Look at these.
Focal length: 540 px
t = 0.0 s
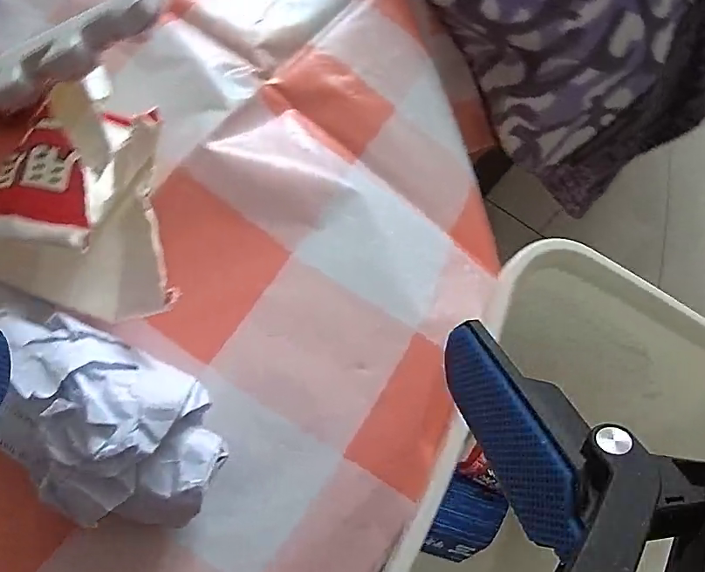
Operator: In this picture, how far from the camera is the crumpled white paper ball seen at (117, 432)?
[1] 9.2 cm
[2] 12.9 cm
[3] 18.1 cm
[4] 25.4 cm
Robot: [2]
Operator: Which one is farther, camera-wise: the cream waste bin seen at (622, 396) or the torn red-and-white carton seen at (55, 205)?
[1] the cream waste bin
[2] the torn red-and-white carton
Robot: [1]
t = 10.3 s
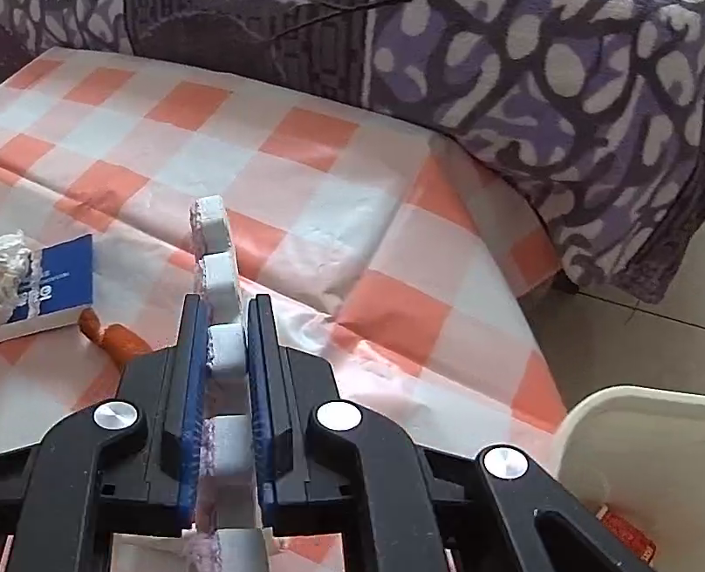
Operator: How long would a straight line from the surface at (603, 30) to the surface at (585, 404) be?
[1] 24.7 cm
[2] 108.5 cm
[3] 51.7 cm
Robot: [1]
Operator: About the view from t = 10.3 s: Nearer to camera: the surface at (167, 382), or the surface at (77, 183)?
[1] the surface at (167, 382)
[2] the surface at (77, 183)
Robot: [1]
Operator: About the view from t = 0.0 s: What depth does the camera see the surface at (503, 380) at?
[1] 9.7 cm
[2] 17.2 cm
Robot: [1]
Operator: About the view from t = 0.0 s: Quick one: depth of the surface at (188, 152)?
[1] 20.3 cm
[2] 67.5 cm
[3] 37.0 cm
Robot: [1]
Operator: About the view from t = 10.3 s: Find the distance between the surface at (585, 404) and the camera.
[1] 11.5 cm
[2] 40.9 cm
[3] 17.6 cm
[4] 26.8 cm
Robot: [4]
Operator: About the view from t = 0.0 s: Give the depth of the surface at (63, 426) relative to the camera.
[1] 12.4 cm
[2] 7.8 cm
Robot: [1]
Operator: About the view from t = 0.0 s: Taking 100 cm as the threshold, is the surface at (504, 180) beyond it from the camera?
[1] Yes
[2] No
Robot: [2]
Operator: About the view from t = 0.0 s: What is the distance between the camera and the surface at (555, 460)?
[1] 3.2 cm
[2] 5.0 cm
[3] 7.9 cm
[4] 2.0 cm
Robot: [3]
